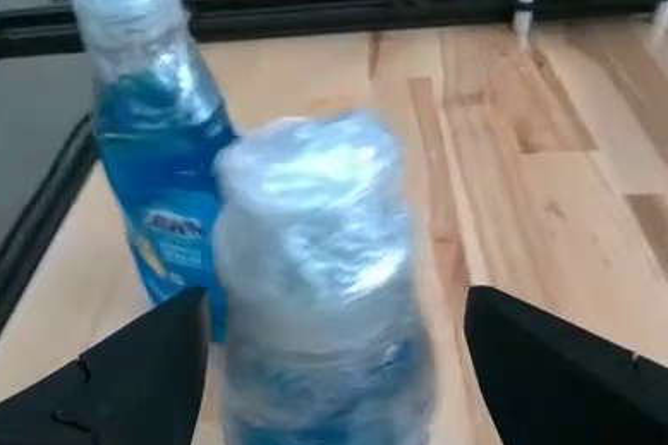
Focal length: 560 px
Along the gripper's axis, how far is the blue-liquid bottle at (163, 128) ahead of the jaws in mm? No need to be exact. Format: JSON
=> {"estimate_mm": 86}
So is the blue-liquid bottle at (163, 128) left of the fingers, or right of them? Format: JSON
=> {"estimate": "left"}
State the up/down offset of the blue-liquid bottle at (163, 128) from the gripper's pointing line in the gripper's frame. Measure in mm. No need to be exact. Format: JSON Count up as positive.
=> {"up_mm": 17}
